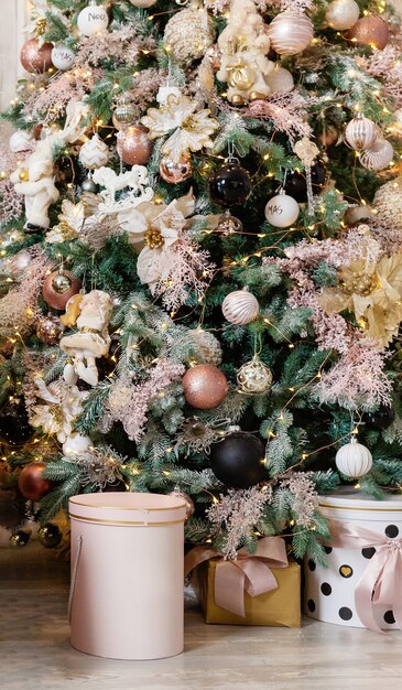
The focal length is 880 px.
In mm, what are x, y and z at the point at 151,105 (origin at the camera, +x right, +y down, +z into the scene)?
(-122, -591, 2182)

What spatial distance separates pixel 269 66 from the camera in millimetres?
2062

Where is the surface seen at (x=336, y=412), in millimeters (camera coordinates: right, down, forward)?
(322, 161, 2102)

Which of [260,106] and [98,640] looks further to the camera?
[260,106]

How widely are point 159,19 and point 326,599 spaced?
1.49 m

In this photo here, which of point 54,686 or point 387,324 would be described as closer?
point 54,686

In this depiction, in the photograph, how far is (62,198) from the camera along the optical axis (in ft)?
7.54

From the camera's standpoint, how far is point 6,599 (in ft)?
6.86

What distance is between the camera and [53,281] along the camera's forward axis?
2.14m

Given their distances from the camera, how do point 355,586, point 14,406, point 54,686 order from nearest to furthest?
point 54,686, point 355,586, point 14,406

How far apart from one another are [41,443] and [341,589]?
33.8 inches

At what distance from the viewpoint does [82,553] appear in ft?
5.54

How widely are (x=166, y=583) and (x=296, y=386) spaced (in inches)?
23.2

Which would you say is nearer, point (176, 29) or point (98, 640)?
point (98, 640)

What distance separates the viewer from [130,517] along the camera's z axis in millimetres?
1649

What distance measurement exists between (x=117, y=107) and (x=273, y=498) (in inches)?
39.4

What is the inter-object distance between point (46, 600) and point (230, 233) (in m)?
0.97

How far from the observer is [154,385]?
1.92m

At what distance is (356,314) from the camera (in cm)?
199

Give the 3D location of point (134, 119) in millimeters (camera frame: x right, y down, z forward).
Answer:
(-160, -546, 2143)

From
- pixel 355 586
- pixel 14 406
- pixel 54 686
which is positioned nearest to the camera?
pixel 54 686

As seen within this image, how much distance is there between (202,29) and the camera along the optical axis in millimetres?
2107

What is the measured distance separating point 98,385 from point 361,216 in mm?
777
